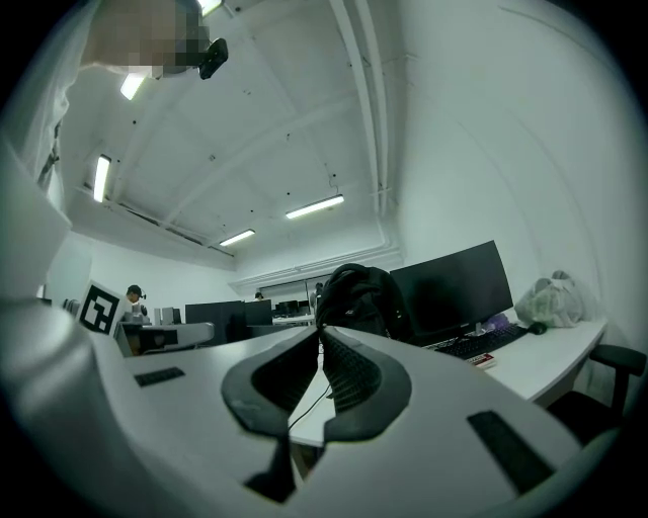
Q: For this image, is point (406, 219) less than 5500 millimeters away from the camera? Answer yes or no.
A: Yes.
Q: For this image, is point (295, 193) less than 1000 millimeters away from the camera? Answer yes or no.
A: No.
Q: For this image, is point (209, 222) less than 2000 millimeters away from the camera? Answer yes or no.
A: No.
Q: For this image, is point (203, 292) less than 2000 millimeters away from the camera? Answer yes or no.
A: No.
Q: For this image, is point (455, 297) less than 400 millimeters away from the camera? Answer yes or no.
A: No.
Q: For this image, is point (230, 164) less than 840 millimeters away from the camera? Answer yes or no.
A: No.
